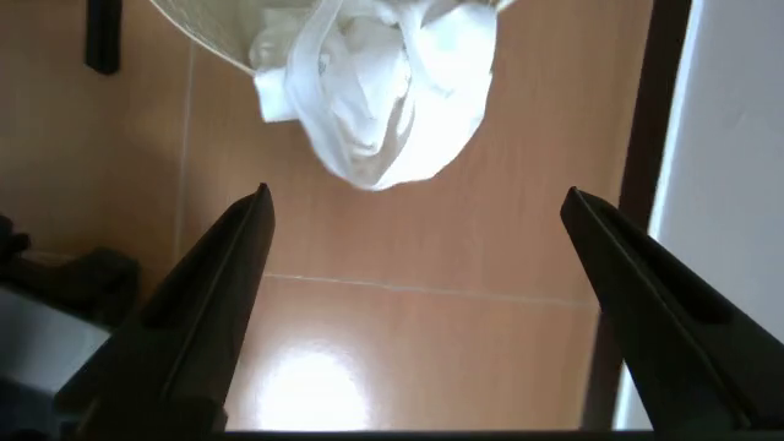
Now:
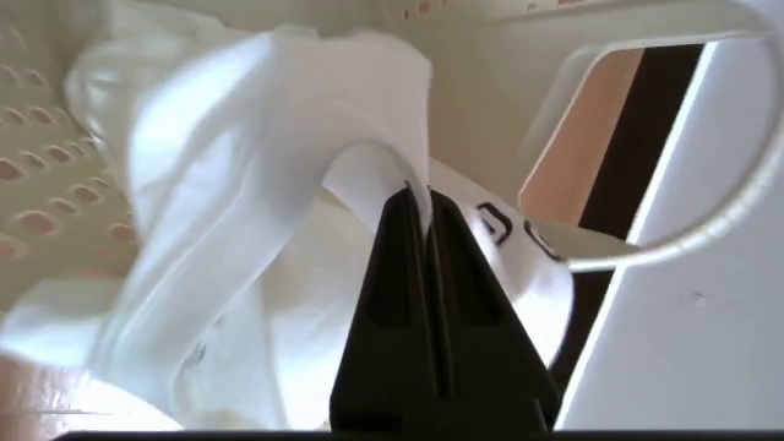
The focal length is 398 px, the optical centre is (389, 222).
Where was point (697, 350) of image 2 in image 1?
[758, 174]
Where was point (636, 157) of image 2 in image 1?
[679, 41]
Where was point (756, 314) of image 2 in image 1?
out of view
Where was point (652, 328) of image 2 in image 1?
[717, 174]
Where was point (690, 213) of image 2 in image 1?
[732, 65]
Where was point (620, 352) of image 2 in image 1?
[693, 207]
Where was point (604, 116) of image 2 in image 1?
[644, 19]
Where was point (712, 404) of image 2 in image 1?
[778, 212]
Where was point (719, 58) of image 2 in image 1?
out of view
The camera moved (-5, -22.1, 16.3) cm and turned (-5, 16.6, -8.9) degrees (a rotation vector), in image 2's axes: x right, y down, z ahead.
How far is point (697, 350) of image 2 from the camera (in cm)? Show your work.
Same point in image 1: (758, 174)
Lens distortion: too large to triangulate
Depth by eye ≈ 50.7 cm
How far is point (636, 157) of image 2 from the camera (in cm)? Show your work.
Same point in image 1: (679, 41)
Lens distortion: too large to triangulate
Depth by eye ≈ 65.3 cm
